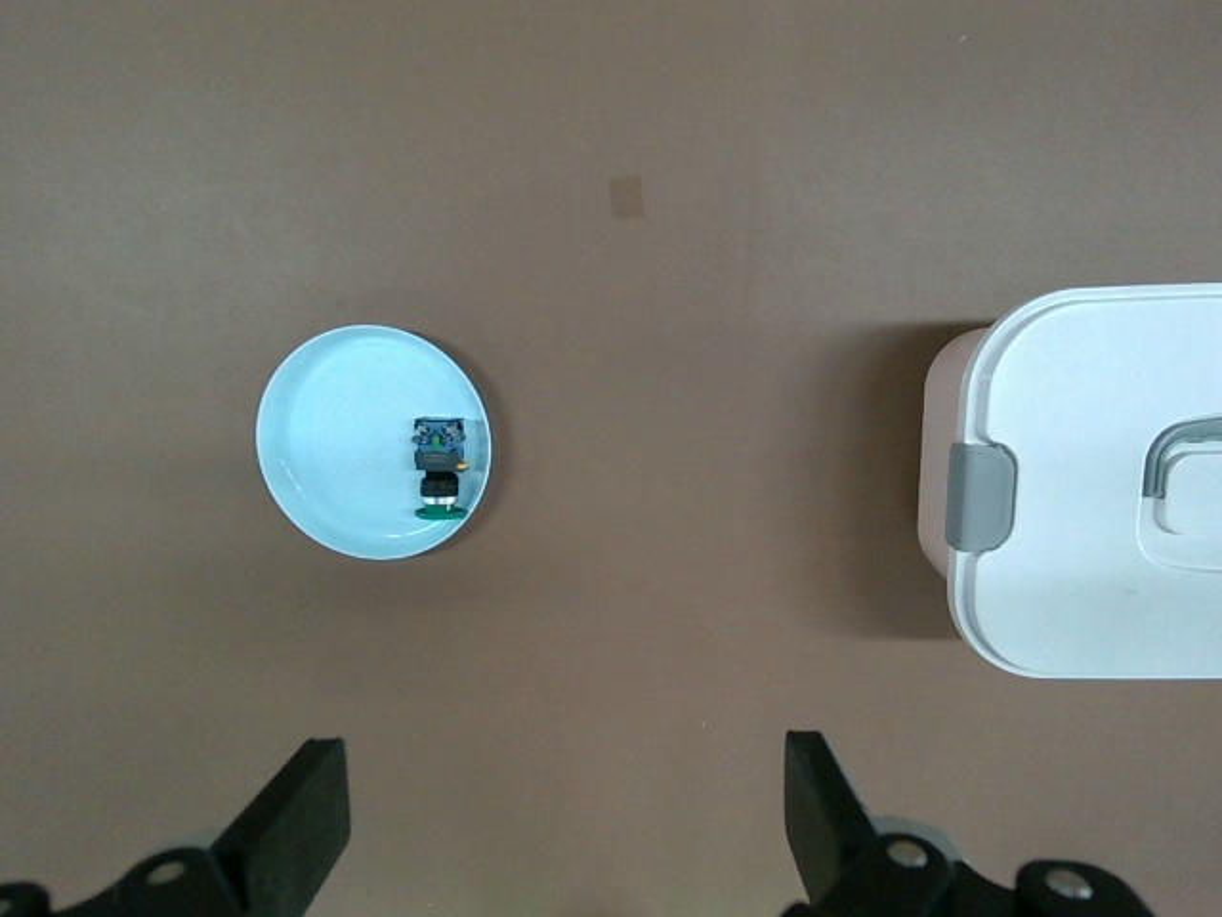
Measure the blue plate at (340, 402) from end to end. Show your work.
Physical span ≈ 18.6 cm
Endpoints: (266, 388), (479, 495)
Apparent span = √((479 − 266)² + (495 − 388)²) = 238 px
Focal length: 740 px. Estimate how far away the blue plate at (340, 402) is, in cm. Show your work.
Distance from the camera = focal length × physical span ÷ apparent span = 740 × 18.6 ÷ 238 = 57.8 cm
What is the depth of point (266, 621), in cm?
62.5
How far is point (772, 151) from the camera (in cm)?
54.6
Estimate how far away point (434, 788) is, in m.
0.649
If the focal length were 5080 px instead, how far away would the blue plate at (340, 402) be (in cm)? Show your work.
Distance from the camera = focal length × physical span ÷ apparent span = 5080 × 18.6 ÷ 238 = 397.0 cm
